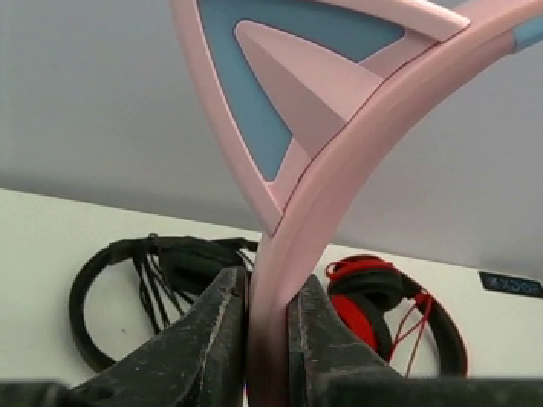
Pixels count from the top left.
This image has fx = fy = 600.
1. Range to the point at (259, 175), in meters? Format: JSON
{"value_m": 0.118}
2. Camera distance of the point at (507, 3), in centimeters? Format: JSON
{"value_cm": 10.7}
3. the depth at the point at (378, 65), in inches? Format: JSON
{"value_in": 4.4}
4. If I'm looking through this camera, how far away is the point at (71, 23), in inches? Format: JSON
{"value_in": 22.1}
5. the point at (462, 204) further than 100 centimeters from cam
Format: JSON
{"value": false}
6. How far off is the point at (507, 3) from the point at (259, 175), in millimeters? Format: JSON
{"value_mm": 55}
